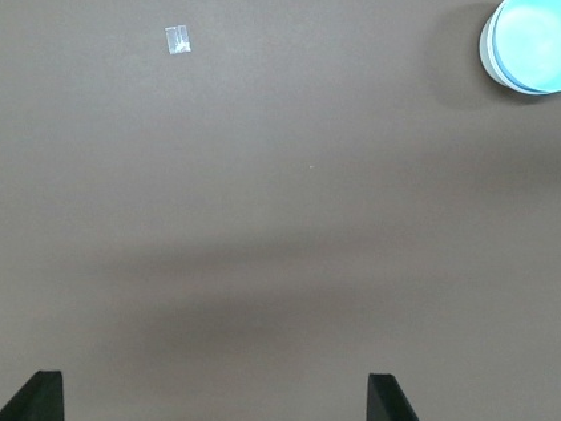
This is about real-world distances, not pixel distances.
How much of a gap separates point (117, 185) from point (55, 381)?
0.47 m

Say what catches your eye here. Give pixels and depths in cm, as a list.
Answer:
- blue bowl [545, 39]: 58.5 cm
- small pale scrap [177, 39]: 56.8 cm

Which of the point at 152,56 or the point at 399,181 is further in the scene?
the point at 399,181

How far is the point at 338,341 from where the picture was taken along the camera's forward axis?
2.114ft

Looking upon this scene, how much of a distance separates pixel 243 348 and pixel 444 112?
1.216 ft

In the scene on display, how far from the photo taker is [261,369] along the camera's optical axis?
64.2 centimetres

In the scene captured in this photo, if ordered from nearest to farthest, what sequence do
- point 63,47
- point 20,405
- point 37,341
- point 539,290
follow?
point 20,405, point 63,47, point 37,341, point 539,290

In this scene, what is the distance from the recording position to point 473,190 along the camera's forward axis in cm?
62.8

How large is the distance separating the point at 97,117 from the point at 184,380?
0.33m

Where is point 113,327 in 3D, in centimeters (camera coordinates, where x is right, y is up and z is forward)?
(-20.2, -14.1, 61.7)

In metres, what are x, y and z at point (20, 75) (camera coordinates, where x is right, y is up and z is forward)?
(-0.295, 0.154, 0.559)

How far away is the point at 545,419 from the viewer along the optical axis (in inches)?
26.90

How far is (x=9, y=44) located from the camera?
1.814 ft

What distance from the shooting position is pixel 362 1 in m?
0.58

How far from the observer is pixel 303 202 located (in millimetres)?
612

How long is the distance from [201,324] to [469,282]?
0.33 metres

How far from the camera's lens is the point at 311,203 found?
2.011ft

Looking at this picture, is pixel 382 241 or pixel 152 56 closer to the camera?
pixel 152 56
